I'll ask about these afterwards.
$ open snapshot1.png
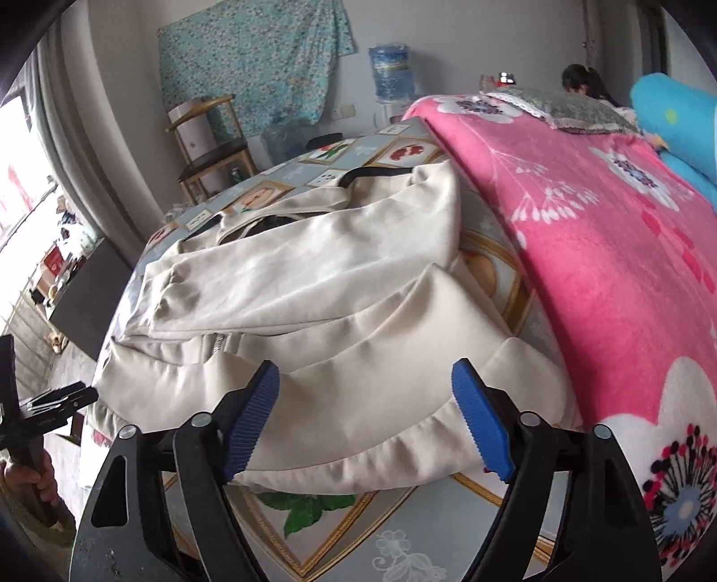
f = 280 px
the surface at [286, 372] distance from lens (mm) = 215
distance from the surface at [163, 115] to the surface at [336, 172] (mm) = 1881
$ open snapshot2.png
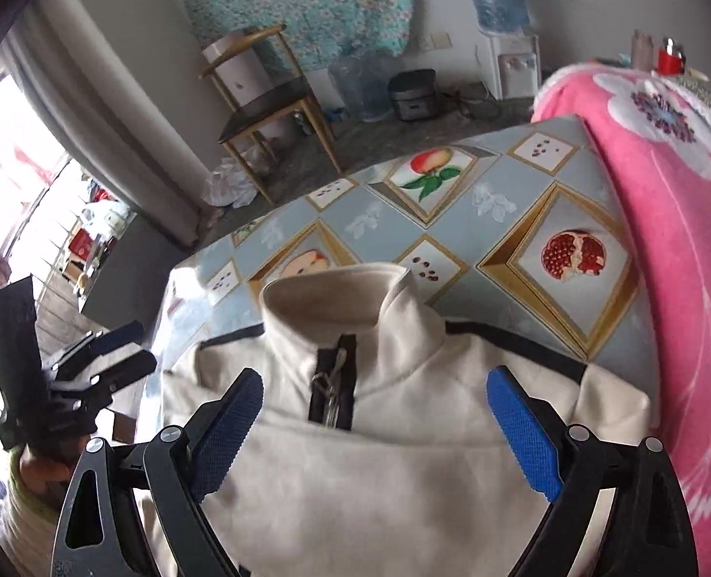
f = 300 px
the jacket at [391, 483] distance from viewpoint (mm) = 169
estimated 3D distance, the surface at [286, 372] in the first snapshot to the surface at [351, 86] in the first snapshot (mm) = 1963
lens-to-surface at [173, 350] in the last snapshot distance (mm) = 353
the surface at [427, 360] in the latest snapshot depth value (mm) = 208
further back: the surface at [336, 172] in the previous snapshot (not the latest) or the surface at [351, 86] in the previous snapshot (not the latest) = surface at [351, 86] in the previous snapshot (not the latest)
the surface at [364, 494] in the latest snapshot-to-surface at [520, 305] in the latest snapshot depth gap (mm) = 37
